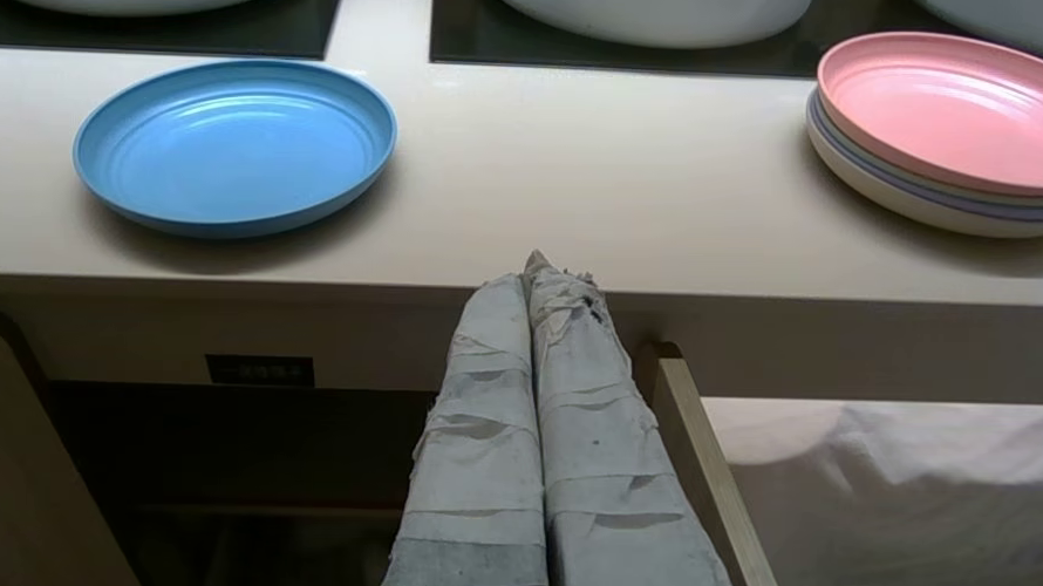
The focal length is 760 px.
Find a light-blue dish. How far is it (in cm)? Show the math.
Location: (231, 148)
Opposite edges: (76, 166), (396, 133)
Size in the image = √((396 − 76)² + (166 − 133)²) = 322 px
Physical size ≈ 19.6 cm
Distance from the camera = focal length × physical size / size in the image = 760 × 19.6 / 322 = 46.3 cm
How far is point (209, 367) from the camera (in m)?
0.48
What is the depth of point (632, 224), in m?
0.47
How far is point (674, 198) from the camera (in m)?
0.49
